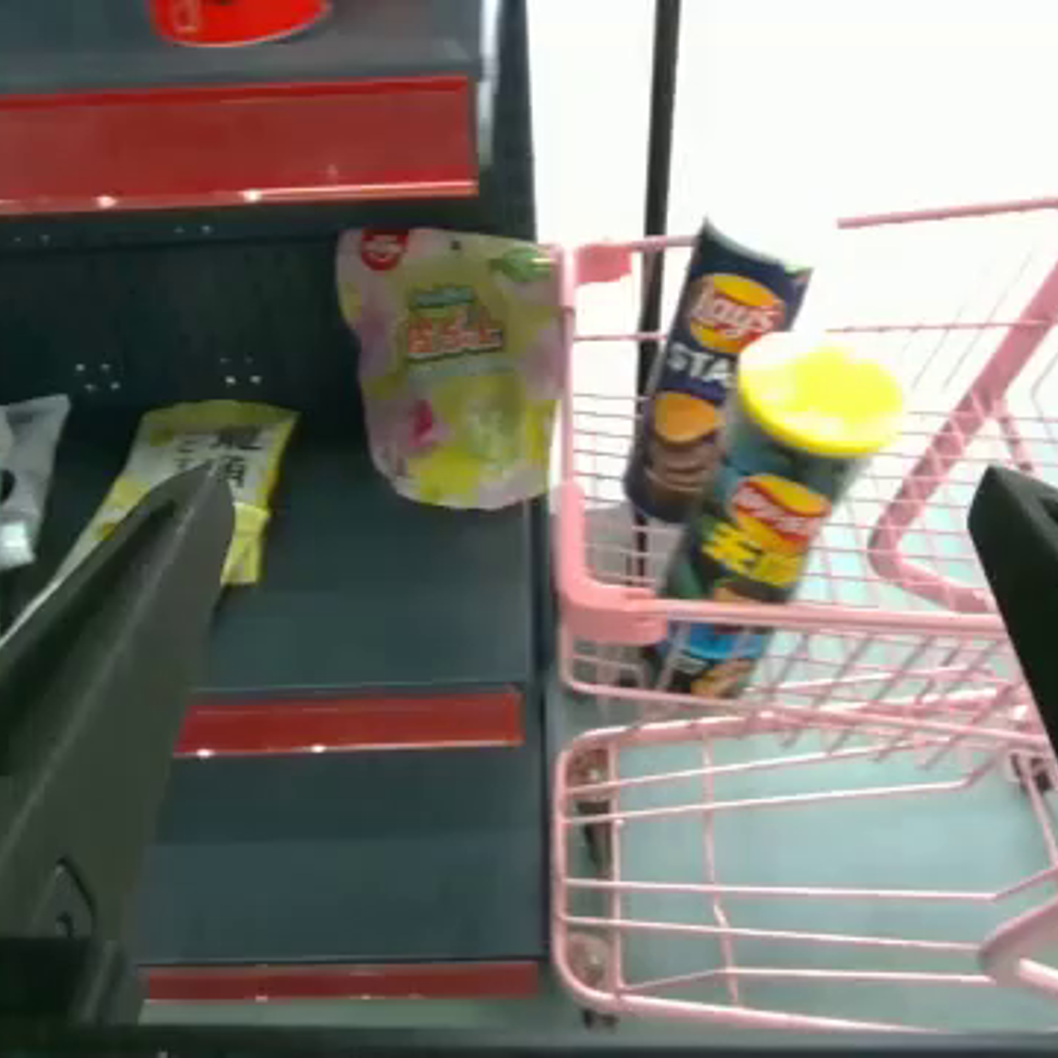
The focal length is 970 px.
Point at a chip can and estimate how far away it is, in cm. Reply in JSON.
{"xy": [745, 289], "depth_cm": 49.1}
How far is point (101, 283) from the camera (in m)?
0.761
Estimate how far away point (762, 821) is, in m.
1.117
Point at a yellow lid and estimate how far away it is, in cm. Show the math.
Location: (824, 398)
Endpoints: (742, 358), (895, 435)
Apparent size = √((895 − 742)² + (435 − 358)²) = 171 px
True size ≈ 6.8 cm
Depth = focal length × true size / apparent size = 970 × 6.8 / 171 = 38.6 cm
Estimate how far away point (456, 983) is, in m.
0.956
